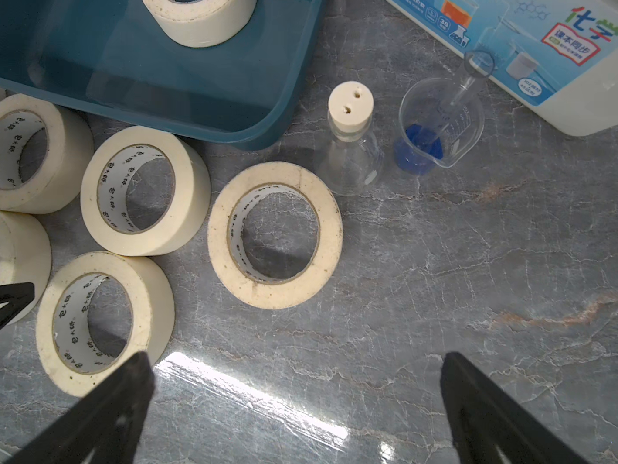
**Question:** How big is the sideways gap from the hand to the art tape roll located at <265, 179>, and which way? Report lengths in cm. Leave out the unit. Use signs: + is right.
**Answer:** -2.7

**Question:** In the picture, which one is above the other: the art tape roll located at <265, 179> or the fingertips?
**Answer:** the art tape roll located at <265, 179>

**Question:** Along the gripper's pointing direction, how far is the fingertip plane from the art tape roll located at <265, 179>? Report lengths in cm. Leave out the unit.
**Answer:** 17.7

